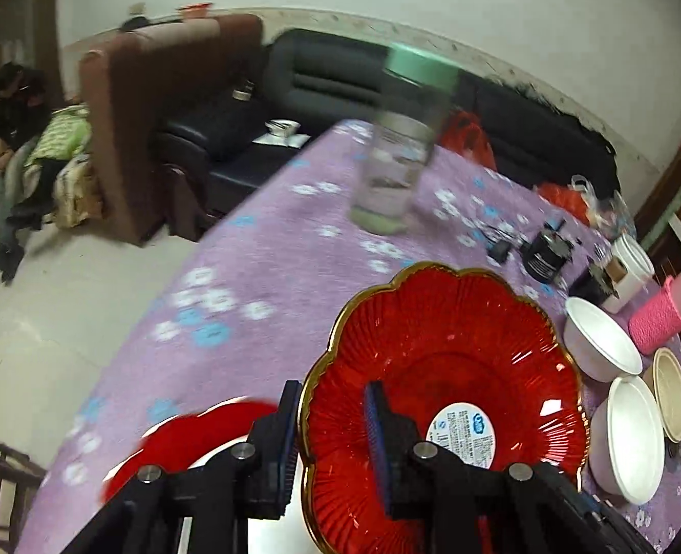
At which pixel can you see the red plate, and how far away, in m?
[442, 398], 0.139 m

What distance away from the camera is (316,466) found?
0.309ft

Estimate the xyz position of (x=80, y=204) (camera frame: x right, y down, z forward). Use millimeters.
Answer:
(-1150, -361, 1022)

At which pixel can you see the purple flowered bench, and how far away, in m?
(258, 280), 0.272 m

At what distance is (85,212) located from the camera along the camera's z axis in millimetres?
1059

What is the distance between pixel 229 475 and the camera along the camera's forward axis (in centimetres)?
6.1

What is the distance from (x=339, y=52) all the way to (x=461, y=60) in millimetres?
578

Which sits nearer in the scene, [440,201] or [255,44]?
[440,201]

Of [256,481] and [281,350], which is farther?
[281,350]

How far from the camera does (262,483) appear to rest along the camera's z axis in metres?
0.064

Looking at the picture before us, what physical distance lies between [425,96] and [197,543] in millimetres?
309

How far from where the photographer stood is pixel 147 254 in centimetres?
120.5

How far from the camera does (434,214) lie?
0.404m

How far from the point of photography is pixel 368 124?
22.13 inches

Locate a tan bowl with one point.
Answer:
(670, 393)

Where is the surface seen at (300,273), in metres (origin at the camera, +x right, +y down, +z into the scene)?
(-0.036, -0.003, 0.288)

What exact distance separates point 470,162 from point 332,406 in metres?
0.571

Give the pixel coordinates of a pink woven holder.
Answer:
(662, 316)

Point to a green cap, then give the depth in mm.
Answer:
(421, 67), 216 mm

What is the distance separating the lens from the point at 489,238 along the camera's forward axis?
1.302ft

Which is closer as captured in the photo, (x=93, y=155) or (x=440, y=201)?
(x=440, y=201)

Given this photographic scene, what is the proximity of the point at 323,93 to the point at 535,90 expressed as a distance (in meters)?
1.026
